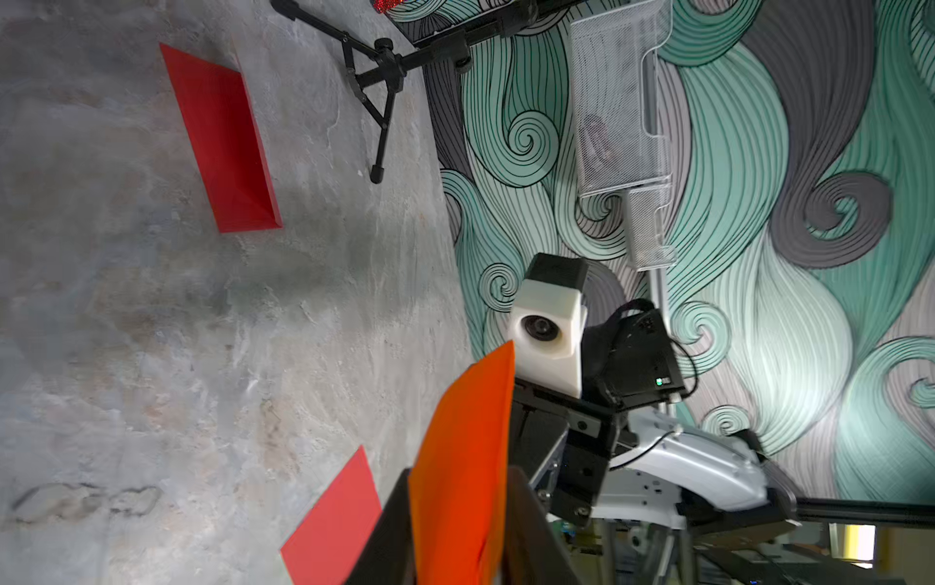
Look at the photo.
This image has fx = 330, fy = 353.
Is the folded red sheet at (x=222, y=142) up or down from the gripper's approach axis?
up
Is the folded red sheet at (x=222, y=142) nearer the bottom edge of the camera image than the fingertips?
no
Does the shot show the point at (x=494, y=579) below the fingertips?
yes
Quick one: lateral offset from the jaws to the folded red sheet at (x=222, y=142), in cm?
left: 18.5 centimetres
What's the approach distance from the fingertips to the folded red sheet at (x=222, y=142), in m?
approx. 0.215 metres
